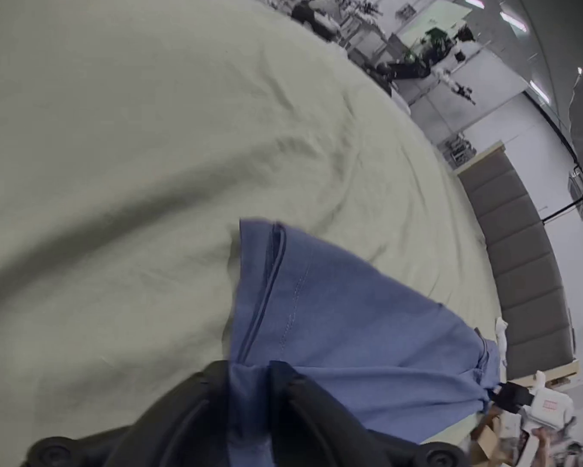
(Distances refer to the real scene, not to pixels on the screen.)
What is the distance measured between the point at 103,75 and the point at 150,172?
11.2 centimetres

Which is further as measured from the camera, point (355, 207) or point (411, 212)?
point (411, 212)

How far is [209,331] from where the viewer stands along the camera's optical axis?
0.351 feet

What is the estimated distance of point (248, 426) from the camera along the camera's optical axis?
7.5 cm

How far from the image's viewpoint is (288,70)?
0.321m

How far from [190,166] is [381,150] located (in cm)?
34.7

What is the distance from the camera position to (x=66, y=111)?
0.097 meters

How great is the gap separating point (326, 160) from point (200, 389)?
8.88 inches

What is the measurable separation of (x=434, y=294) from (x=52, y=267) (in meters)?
0.389

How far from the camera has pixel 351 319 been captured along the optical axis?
6.32 inches

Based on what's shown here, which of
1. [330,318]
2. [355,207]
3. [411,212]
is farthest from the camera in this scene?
[411,212]

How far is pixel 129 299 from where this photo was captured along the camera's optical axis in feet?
0.291

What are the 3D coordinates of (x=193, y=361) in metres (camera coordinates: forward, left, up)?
(0.096, 0.044, -0.059)

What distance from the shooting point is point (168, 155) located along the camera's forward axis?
129 millimetres

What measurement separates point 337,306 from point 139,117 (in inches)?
7.19

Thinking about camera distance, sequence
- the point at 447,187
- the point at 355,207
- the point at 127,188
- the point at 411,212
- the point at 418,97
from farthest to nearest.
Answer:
the point at 418,97 > the point at 447,187 > the point at 411,212 > the point at 355,207 > the point at 127,188

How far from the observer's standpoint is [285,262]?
0.139 m

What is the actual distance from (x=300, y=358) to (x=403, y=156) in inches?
19.51

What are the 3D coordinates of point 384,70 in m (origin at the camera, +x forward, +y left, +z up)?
(2.116, -1.028, 1.700)

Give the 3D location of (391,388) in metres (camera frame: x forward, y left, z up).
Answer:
(0.158, -0.084, -0.118)

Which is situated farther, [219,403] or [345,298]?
[345,298]

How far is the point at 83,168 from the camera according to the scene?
0.306 ft

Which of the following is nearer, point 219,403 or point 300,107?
point 219,403
